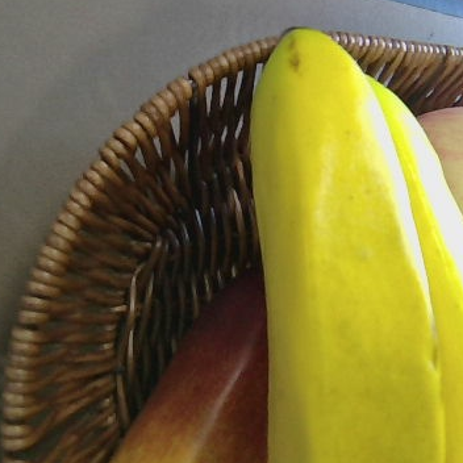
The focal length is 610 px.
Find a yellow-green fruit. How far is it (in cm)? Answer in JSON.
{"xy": [355, 429], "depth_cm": 13.6}
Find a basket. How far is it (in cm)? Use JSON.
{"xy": [151, 233], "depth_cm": 21.0}
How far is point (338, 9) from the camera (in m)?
0.262
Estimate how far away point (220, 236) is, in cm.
22.6
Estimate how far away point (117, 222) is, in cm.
18.8
